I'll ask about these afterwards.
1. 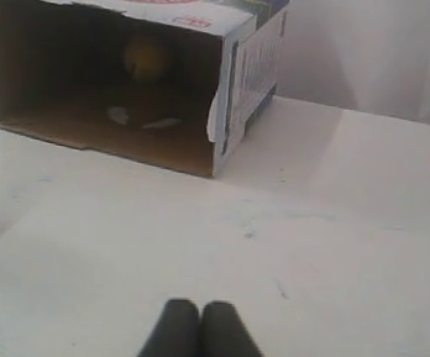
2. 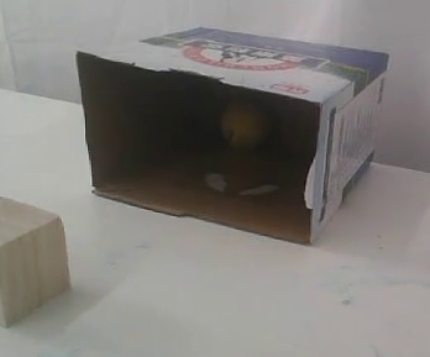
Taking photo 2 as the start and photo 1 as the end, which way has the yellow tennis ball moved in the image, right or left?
Left.
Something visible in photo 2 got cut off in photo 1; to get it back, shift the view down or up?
Up.
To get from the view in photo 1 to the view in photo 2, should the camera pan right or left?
Left.
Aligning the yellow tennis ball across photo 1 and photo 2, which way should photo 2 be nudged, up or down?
Up.
